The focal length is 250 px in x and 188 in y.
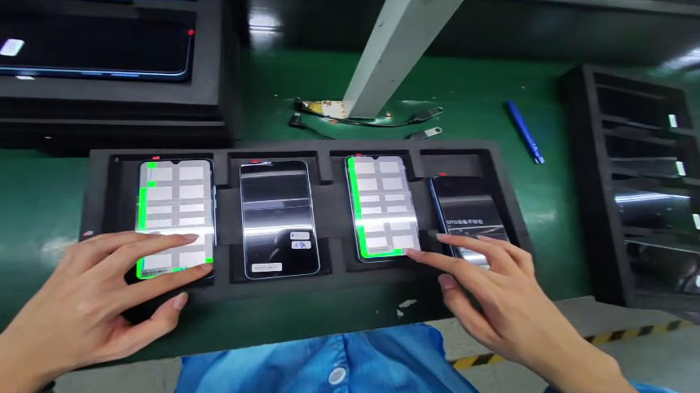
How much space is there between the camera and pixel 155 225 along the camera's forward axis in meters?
0.243

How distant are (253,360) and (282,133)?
0.406 metres

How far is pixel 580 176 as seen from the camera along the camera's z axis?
16.61 inches

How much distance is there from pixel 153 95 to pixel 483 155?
1.263ft

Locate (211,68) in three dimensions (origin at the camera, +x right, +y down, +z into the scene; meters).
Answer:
(-0.111, -0.135, 0.192)

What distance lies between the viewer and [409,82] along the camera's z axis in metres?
0.421

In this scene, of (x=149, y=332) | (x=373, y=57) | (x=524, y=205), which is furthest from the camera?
(x=524, y=205)

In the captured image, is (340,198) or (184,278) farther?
(340,198)

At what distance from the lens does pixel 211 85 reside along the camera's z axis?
188 millimetres

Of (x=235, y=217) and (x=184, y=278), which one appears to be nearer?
(x=184, y=278)

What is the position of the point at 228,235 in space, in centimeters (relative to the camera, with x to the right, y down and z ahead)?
(-13.3, 5.7, 26.3)

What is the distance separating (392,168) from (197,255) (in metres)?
0.257

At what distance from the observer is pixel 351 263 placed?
286 millimetres

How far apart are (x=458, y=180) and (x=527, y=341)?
8.88 inches

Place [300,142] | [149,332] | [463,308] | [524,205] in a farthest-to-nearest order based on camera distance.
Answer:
1. [524,205]
2. [300,142]
3. [463,308]
4. [149,332]

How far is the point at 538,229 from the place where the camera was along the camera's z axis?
0.383 m

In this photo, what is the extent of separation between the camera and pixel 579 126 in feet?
1.480

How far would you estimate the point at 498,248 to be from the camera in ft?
0.822

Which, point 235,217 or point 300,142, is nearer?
point 235,217

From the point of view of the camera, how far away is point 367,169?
12.49 inches

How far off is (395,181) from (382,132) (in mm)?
102

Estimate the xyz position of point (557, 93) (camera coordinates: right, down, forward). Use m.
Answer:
(0.348, -0.231, 0.473)

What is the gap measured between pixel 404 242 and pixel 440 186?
11.0cm
